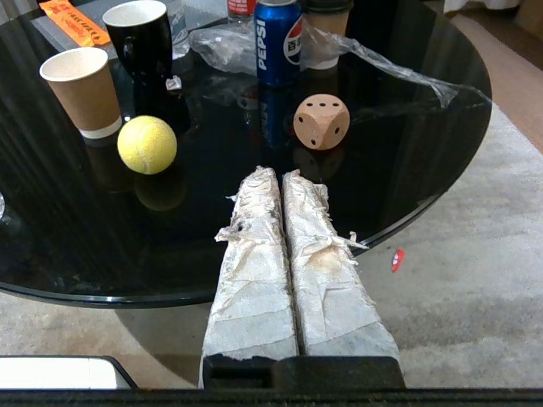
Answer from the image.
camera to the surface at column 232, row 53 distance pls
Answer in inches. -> 22.3 in
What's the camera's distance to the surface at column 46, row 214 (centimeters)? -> 39.0 cm
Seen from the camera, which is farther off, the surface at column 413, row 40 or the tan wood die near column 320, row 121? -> the surface at column 413, row 40
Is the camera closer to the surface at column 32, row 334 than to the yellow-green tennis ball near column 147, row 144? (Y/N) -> N
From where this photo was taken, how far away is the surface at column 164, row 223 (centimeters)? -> 38.1 cm
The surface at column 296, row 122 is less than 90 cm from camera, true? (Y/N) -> Y
